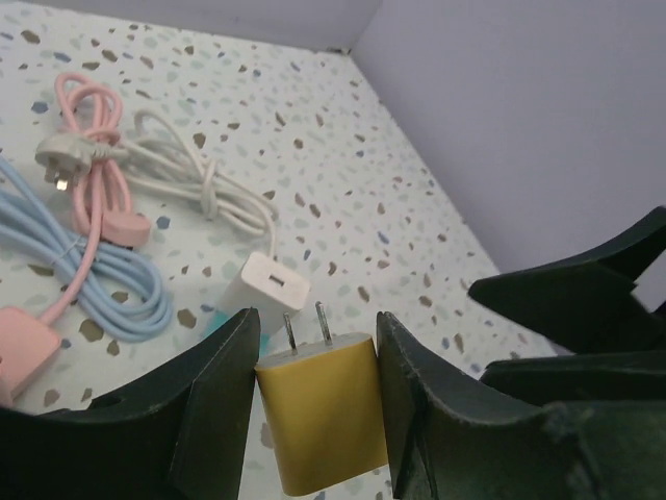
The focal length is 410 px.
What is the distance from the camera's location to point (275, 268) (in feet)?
1.040

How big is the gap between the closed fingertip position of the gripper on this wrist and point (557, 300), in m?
0.171

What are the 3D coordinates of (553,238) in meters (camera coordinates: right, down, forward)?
(0.331, -0.024, 0.625)

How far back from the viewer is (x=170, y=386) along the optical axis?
81 millimetres

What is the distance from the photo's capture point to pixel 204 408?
85 millimetres

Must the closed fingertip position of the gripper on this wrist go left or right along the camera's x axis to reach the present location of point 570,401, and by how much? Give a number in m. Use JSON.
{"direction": "right", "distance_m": 0.104}

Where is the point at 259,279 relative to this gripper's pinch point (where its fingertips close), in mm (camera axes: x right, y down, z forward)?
(-52, -5, 156)

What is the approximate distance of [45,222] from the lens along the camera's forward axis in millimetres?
302

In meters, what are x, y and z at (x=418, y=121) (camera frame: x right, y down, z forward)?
(0.146, -0.243, 0.746)

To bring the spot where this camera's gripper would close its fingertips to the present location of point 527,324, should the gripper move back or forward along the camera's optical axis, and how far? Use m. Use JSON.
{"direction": "forward", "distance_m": 0.107}

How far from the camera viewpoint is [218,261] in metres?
0.393

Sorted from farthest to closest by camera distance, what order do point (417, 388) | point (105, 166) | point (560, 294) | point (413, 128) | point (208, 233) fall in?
1. point (413, 128)
2. point (208, 233)
3. point (105, 166)
4. point (560, 294)
5. point (417, 388)

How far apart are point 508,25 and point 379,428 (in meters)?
0.670

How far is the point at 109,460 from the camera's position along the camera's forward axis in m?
0.051

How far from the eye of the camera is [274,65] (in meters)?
0.627

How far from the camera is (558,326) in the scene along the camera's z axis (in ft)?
0.824

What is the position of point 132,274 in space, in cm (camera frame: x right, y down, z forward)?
(-16.7, 1.7, 32.5)

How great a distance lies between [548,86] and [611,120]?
0.099m

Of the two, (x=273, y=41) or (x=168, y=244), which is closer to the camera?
(x=168, y=244)

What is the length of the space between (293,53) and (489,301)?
58.2cm

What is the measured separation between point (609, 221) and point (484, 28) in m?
0.352

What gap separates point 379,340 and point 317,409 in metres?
0.029

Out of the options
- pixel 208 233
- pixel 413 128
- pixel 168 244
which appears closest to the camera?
pixel 168 244

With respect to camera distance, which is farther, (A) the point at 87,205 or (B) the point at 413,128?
(B) the point at 413,128

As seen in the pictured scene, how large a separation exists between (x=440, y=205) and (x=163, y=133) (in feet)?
1.409

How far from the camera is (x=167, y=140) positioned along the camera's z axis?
1.341ft

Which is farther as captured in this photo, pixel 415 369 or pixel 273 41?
pixel 273 41
